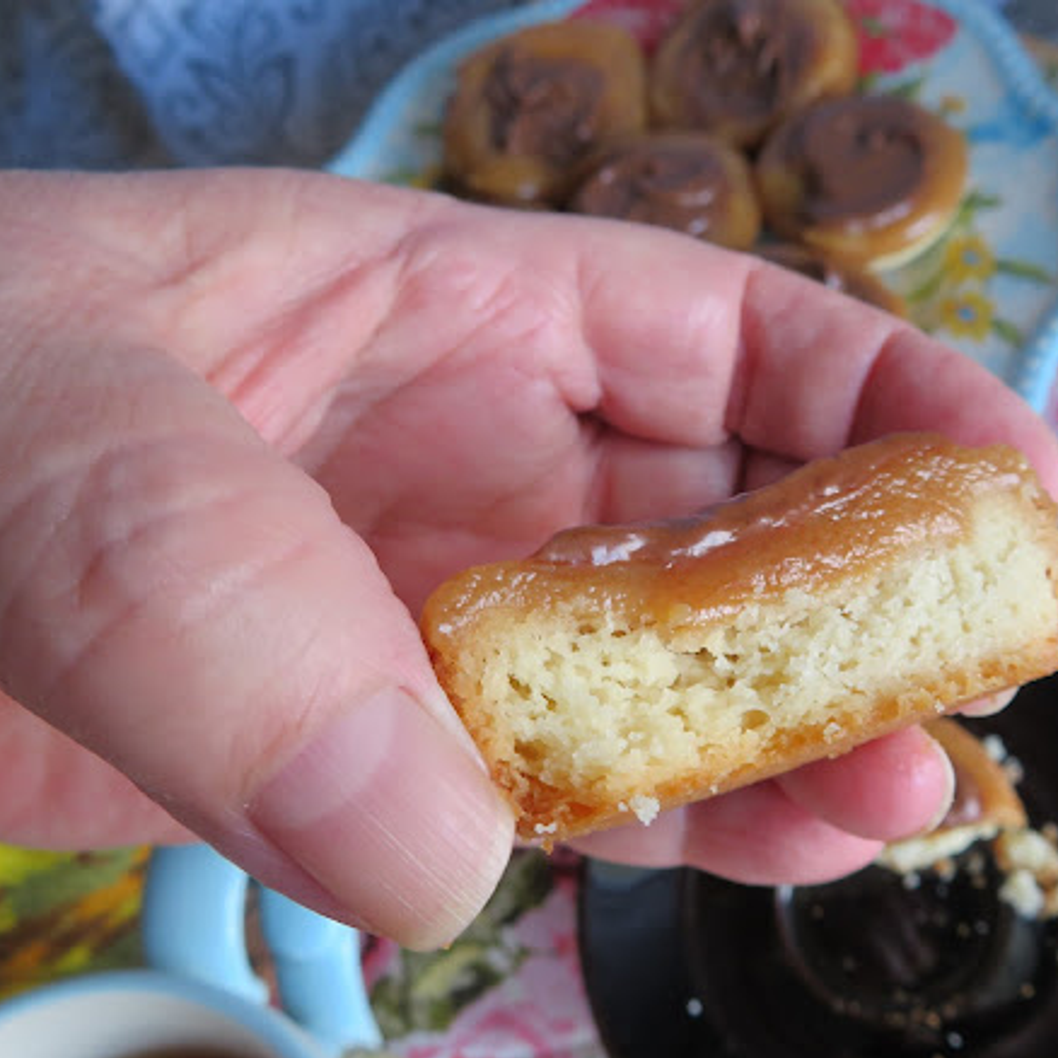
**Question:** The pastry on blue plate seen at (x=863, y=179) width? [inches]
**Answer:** Approx. 2.2 inches

